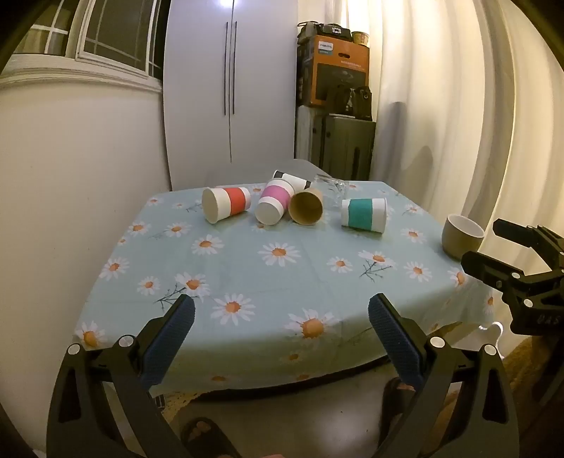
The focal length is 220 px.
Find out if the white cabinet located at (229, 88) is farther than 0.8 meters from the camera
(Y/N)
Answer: Y
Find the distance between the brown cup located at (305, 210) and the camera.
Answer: About 45 centimeters from the camera.
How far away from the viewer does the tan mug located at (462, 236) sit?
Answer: It's roughly 32 centimeters from the lens.
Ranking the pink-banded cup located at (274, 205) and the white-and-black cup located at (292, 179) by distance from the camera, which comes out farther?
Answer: The farther one is the white-and-black cup.
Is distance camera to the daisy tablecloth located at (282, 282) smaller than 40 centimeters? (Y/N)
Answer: Y
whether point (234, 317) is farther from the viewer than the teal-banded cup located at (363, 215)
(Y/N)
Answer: N
